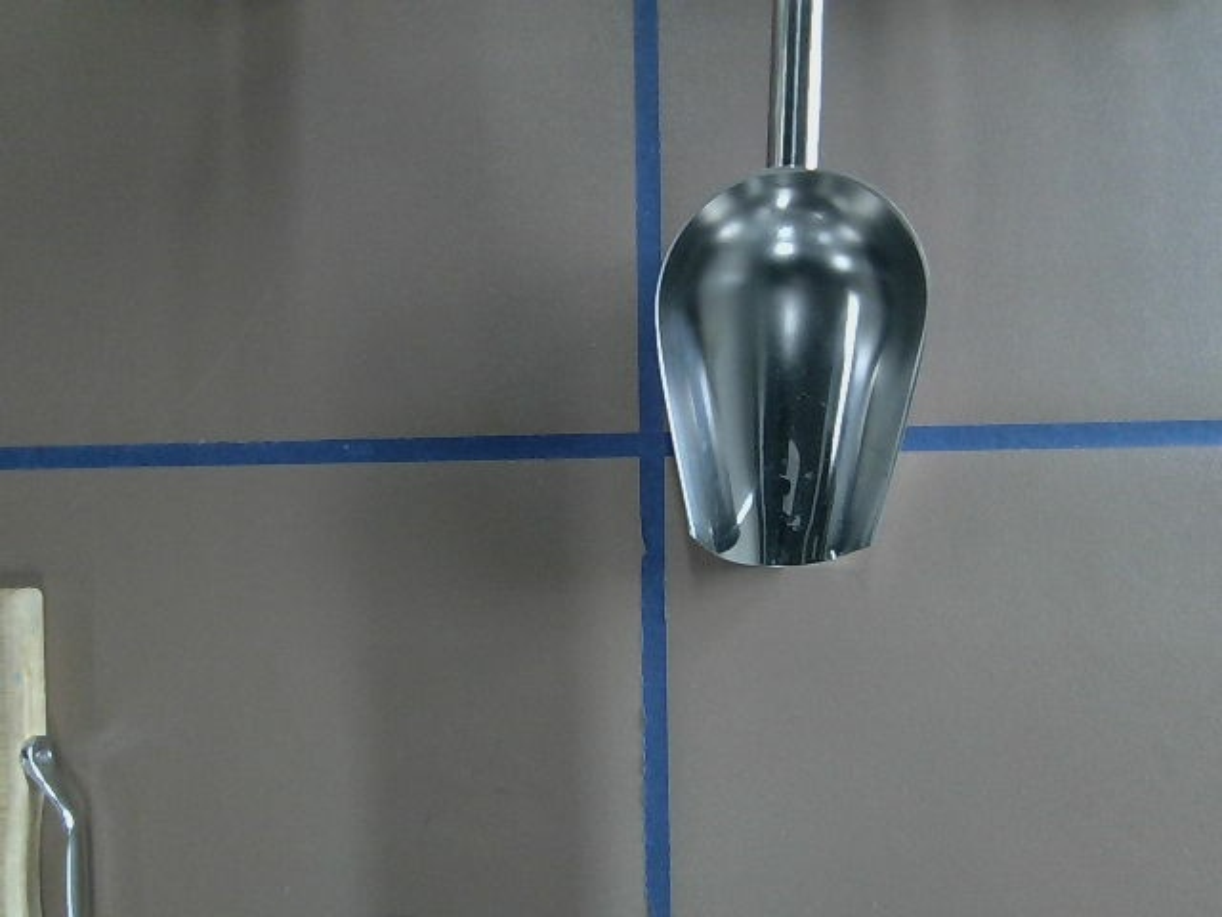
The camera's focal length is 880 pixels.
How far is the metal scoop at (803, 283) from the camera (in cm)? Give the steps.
Physical size ≈ 9.4 cm
Edges: (659, 283), (927, 283)
Size in pixels = 927 - 659 = 268 px
Depth = focal length × physical size / size in pixels = 880 × 9.4 / 268 = 30.9 cm
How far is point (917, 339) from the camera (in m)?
0.32
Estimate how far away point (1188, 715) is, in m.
0.34
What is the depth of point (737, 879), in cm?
35.1
